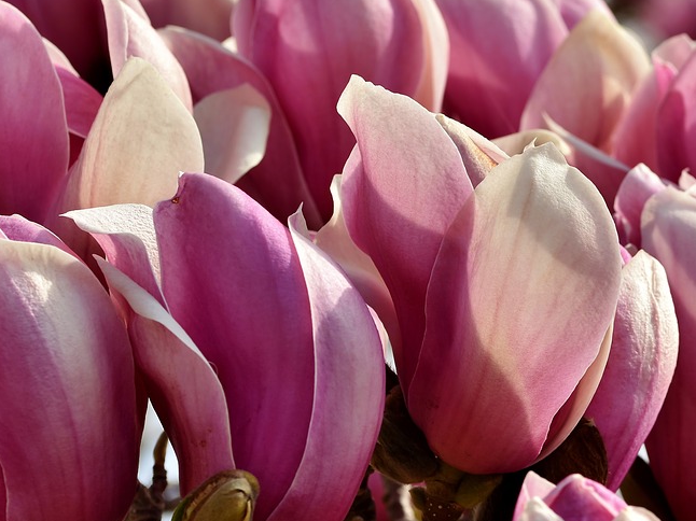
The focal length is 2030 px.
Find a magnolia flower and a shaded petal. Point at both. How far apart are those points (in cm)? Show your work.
Magnolia flower: pixel (482, 279), depth ~ 41.3 cm
Shaded petal: pixel (244, 321), depth ~ 40.6 cm
Gap across the image ~ 4.8 cm
Depth gap = 41.3 - 40.6 = 0.7 cm
Total distance = sqrt(gap across the image**2 + depth gap**2) = sqrt(4.8**2 + 0.7**2) = 4.9 cm
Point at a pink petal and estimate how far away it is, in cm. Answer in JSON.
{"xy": [329, 420], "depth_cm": 40.4}
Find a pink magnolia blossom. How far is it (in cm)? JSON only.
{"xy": [249, 356], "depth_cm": 40.7}
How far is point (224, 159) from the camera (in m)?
0.470
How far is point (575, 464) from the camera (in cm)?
44.1
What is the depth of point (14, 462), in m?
0.404
